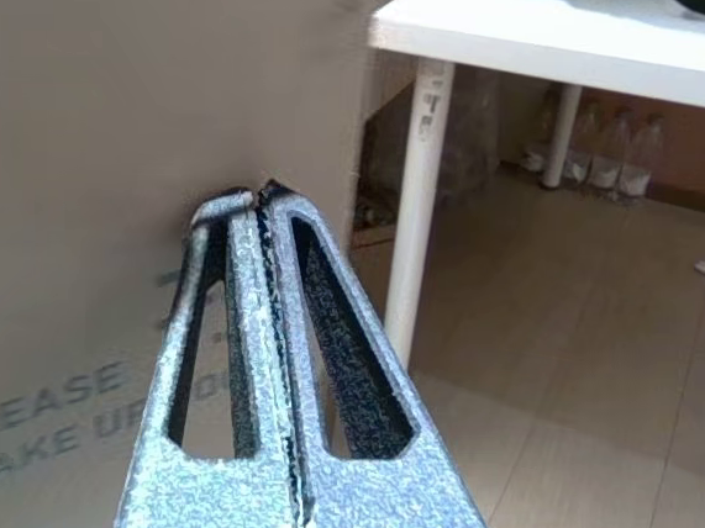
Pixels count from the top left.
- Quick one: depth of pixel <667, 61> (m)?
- 0.77m
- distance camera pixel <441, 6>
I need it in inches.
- 34in
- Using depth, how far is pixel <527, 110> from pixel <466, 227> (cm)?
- 31cm
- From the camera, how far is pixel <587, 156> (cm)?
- 195cm
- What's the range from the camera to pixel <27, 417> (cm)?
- 13cm
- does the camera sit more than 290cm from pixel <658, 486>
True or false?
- False
